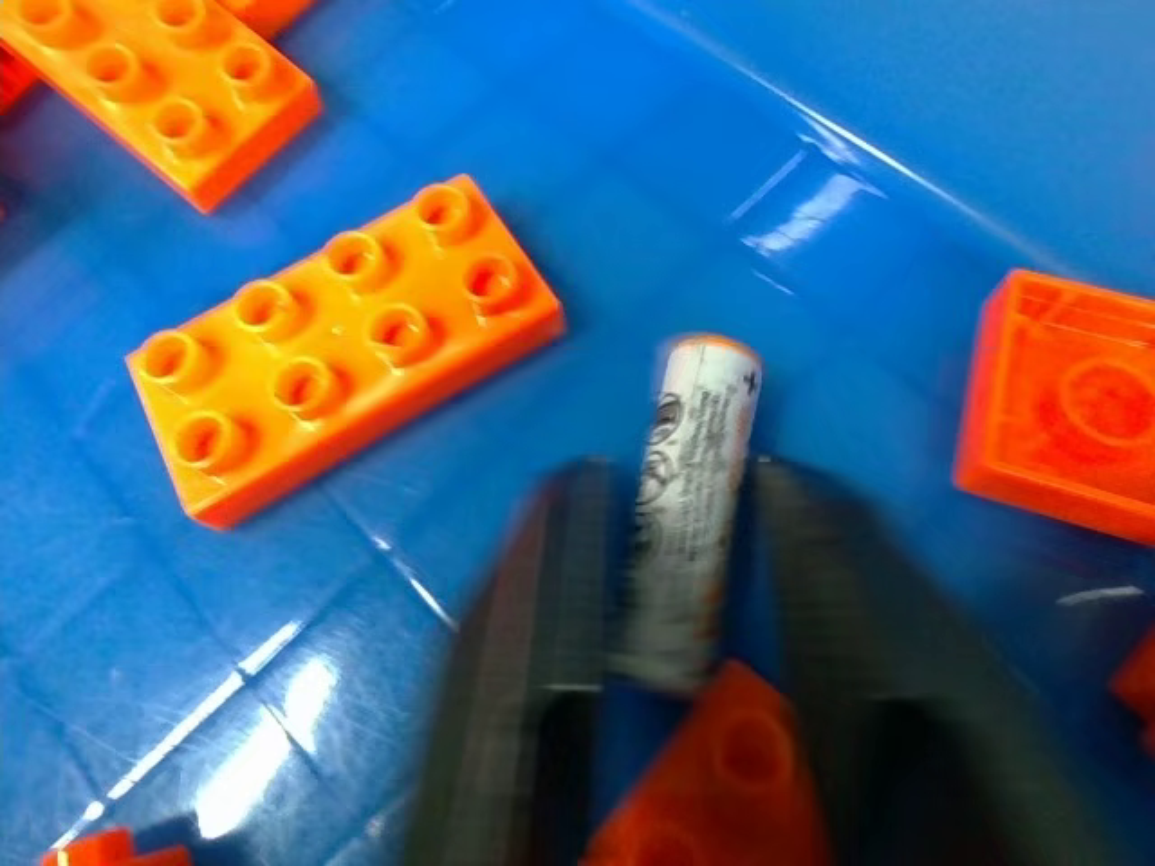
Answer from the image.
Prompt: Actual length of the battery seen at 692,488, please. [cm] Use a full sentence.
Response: The span of the battery seen at 692,488 along its longest direction is 4.9cm.

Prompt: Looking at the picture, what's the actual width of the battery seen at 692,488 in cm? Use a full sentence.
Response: The battery seen at 692,488 measures 1.3cm across.

